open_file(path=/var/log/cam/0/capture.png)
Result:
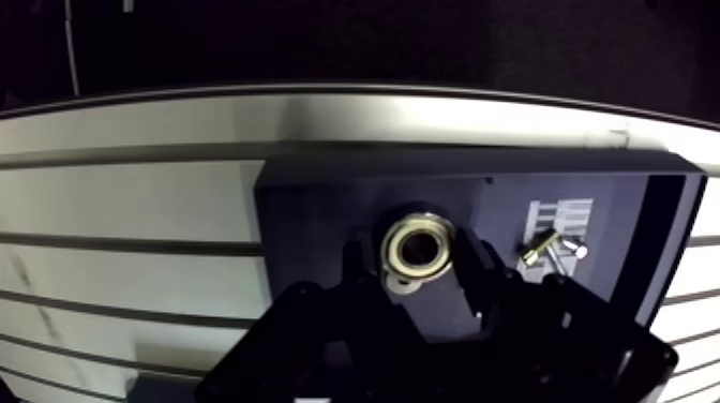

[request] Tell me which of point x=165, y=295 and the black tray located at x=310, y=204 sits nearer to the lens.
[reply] The black tray located at x=310, y=204.
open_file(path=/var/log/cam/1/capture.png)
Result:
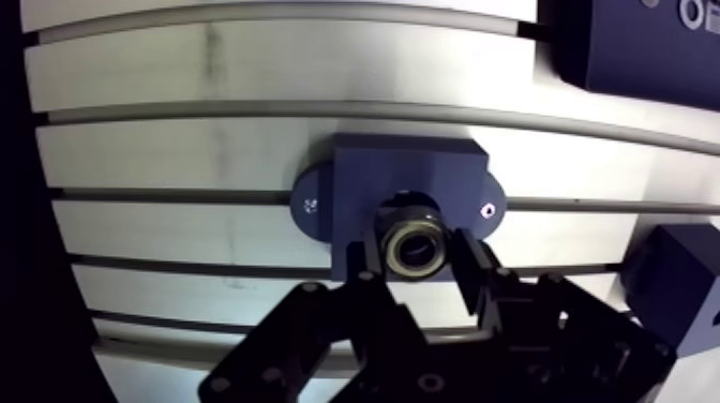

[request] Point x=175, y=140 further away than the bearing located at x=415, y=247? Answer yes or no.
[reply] Yes.
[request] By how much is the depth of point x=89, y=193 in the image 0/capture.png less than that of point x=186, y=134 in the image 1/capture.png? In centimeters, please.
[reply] 2.7 cm.
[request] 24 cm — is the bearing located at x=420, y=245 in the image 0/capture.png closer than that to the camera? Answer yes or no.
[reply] Yes.
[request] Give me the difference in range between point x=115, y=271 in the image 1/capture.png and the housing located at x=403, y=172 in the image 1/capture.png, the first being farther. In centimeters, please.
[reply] 5.4 cm.
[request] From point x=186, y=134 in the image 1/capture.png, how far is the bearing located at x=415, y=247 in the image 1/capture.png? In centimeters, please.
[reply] 13.0 cm.
